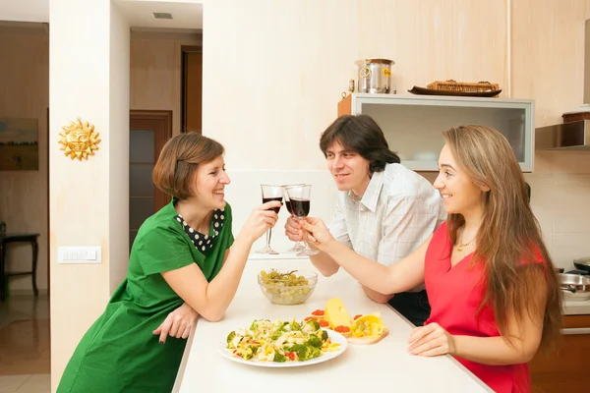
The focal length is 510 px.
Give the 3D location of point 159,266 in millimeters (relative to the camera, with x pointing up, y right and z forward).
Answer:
(-205, -394, 1493)

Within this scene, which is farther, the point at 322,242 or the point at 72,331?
the point at 72,331

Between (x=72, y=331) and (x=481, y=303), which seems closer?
(x=481, y=303)

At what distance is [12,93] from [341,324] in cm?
612

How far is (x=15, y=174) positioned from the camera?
20.2 feet

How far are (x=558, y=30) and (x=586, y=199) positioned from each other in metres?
1.10

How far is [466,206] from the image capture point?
4.80 ft

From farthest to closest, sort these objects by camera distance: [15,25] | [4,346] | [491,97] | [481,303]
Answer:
[15,25]
[4,346]
[491,97]
[481,303]

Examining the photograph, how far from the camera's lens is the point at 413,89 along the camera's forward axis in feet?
9.48

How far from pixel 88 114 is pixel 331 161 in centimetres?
164

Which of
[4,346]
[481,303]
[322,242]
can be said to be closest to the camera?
[481,303]

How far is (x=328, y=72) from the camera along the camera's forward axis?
314cm

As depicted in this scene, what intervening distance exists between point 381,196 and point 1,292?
18.0 ft

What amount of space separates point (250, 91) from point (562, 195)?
2.09 m

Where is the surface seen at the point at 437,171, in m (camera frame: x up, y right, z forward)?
(0.15, 0.83, 2.97)

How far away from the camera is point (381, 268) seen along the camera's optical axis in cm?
167

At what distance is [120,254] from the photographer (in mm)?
3211

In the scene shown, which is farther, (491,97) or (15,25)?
(15,25)

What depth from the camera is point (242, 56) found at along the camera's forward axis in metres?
3.08

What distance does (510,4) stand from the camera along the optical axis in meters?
3.21

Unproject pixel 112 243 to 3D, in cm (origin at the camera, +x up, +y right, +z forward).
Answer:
(-27, -107, 300)

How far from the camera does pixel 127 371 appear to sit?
1.58 metres

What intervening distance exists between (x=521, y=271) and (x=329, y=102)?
2.00m
